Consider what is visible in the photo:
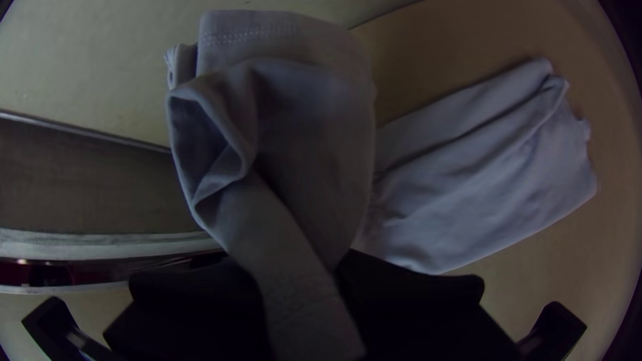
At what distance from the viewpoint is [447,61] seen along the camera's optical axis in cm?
23.8

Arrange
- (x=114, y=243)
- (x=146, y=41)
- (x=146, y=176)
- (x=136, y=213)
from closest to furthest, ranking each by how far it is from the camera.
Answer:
(x=146, y=41) → (x=114, y=243) → (x=136, y=213) → (x=146, y=176)

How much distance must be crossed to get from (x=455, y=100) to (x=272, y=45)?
25.1 cm

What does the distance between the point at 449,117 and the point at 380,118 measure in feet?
0.297

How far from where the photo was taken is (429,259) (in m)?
0.238

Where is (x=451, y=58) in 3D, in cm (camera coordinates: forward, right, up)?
(23.6, 19.8, 17.1)

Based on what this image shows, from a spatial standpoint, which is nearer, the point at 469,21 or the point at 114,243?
the point at 469,21

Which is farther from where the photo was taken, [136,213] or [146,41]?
[136,213]

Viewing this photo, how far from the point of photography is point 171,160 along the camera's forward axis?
1.763 feet

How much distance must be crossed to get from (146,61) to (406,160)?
15.80 inches

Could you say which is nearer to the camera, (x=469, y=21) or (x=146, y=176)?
(x=469, y=21)

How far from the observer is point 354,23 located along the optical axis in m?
0.305

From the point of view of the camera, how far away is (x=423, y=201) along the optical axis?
0.801ft

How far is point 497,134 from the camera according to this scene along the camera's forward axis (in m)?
0.199

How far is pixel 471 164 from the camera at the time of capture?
216 mm

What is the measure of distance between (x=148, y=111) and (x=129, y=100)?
52 millimetres

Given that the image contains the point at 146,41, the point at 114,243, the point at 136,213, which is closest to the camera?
the point at 146,41

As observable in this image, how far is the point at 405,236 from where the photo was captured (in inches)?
10.07

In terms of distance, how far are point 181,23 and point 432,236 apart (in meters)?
0.429

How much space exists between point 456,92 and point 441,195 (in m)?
0.135

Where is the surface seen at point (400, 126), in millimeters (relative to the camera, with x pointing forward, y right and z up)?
(265, 116, 71)

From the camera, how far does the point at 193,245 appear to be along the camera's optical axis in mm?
592

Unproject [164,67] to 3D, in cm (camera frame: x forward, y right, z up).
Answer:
(28.4, -22.8, 18.5)
